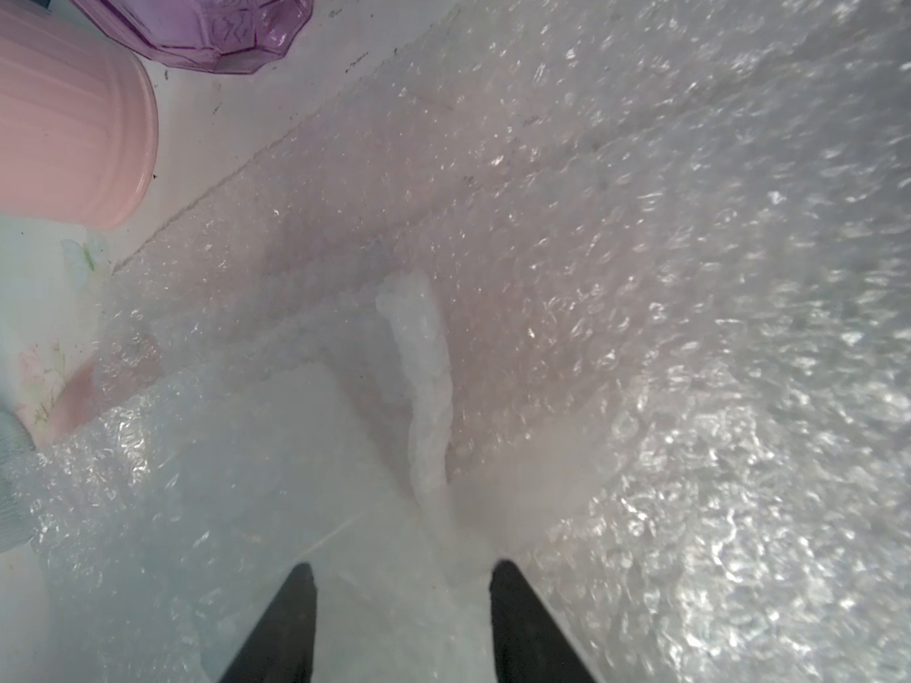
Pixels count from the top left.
[request] What is the forward (approach-axis) distance from the jaw tips to the bubble wrap seen at (671, 241)?
[reply] 58 mm more.
[request] sideways move needed to align with the bubble wrap seen at (671, 241)?
[reply] 76 mm to the right, roughly.
[request] Robot, how far up or down in your own frame do you need to shift to line up with the bubble wrap seen at (671, 241)?
[reply] Go 49 mm up.
